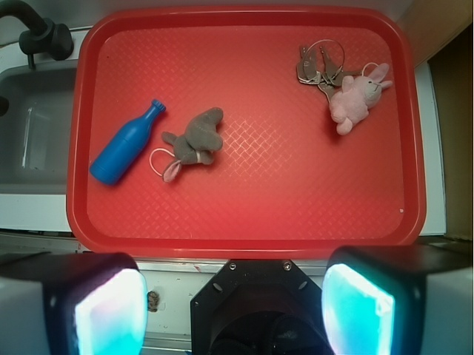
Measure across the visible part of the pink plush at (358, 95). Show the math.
True size ≈ 4.5 cm
Edge pixels: (342, 82), (373, 107)
Size in the image = √((373 - 342)² + (107 - 82)²) = 40 px
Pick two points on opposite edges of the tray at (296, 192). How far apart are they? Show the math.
True size ≈ 42.6 cm
Edge pixels: (71, 132), (420, 132)
Size in the image = 420 - 71 = 349 px
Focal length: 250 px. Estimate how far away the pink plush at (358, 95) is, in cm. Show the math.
Depth = focal length × true size / size in the image = 250 × 4.5 / 40 = 28.1 cm
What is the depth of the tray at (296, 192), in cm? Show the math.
Depth = focal length × true size / size in the image = 250 × 42.6 / 349 = 30.5 cm
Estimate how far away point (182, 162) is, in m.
0.272
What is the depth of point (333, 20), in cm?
30.2
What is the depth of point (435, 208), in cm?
28.5
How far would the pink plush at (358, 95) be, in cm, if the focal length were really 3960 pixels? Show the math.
Depth = focal length × true size / size in the image = 3960 × 4.5 / 40 = 445.5 cm
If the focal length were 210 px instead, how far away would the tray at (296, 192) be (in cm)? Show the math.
Depth = focal length × true size / size in the image = 210 × 42.6 / 349 = 25.6 cm
